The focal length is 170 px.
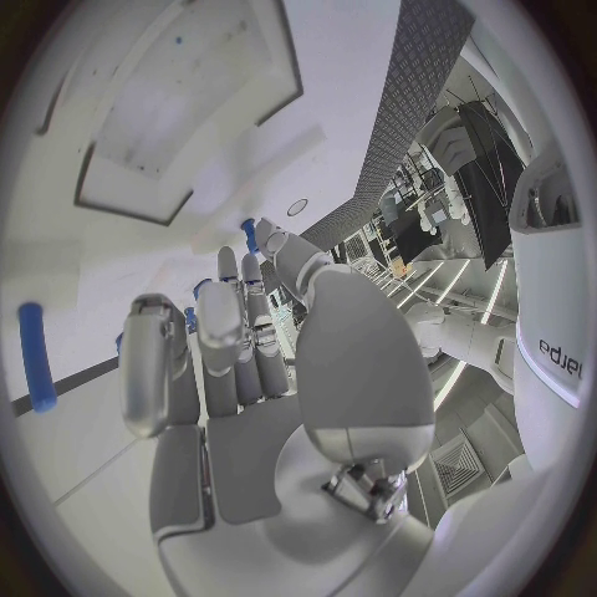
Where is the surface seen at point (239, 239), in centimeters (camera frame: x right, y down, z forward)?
(-4.8, -4.1, 14.1)

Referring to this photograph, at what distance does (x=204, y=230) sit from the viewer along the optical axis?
10.3cm

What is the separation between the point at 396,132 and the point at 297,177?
122 millimetres

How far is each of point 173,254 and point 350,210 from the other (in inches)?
11.76

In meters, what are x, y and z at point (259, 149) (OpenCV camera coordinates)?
(-0.017, -0.060, 0.071)

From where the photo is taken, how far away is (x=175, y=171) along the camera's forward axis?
4.2cm

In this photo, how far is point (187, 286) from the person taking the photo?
0.153 metres

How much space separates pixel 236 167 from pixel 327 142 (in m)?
0.064

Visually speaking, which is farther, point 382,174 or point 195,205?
point 382,174

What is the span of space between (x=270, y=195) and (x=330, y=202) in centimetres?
10.9

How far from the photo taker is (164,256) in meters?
0.096

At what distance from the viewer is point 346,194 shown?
203 mm

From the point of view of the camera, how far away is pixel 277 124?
63 mm

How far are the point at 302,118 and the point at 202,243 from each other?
0.095m

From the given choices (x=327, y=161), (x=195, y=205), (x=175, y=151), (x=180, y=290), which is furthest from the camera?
(x=180, y=290)

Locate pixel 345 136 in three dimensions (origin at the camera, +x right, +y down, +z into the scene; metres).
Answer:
(0.037, -0.092, 0.095)

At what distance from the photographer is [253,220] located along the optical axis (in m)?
0.124

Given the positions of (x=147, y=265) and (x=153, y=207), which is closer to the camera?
(x=153, y=207)

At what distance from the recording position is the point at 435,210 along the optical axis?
1665 millimetres

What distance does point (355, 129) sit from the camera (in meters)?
0.092

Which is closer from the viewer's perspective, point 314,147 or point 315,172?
point 314,147

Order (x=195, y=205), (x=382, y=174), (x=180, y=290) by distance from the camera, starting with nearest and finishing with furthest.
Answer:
(x=195, y=205) → (x=180, y=290) → (x=382, y=174)
